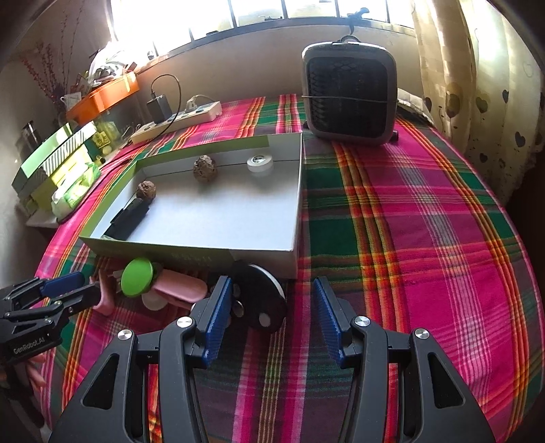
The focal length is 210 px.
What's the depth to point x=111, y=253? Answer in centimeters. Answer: It's roughly 17.0 centimeters from the lens.
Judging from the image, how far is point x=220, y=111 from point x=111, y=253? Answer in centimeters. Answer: The distance is about 40.2 centimeters.
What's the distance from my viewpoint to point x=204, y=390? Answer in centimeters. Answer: 9.9 centimeters, roughly.
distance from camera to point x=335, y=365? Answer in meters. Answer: 0.100 meters from the camera.
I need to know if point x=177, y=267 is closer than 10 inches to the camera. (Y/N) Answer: Y.
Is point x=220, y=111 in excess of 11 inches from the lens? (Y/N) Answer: Y.
